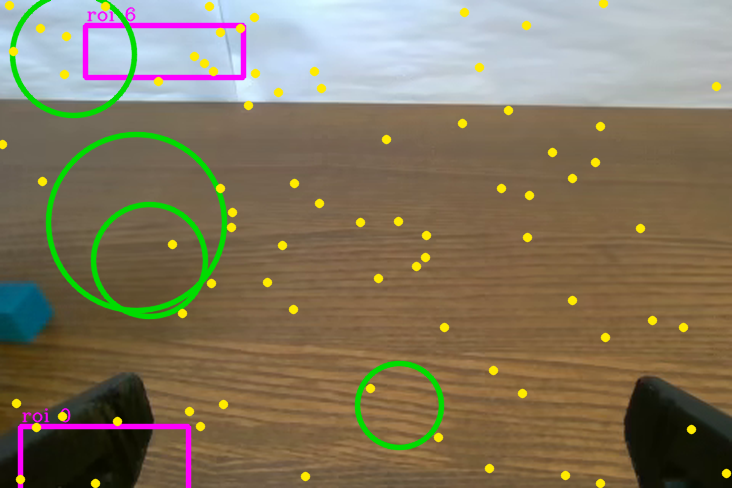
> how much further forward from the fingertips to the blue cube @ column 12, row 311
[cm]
about 16.8cm
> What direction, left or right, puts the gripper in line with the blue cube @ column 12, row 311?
left
